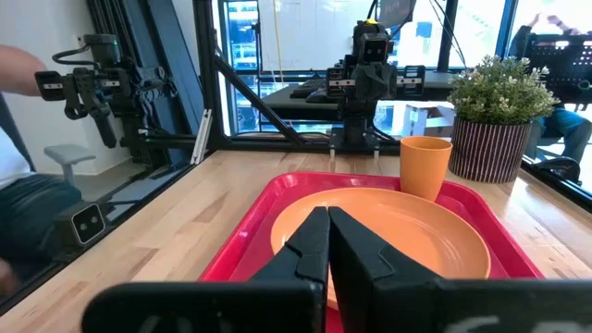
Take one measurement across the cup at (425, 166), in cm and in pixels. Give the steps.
Actual span ~ 7.2 cm
Edge pixels: (400, 162), (446, 171)
Span in the image = sqrt((446 - 400)**2 + (171 - 162)**2) = 47 px
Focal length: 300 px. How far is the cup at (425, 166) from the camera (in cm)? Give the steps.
Distance = focal length * actual span / span in the image = 300 * 7.2 / 47 = 46.0 cm
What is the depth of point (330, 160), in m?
0.710
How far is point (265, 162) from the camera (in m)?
0.703
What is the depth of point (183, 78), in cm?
293.8
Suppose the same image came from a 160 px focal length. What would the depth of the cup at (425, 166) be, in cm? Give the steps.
Distance = focal length * actual span / span in the image = 160 * 7.2 / 47 = 24.5 cm
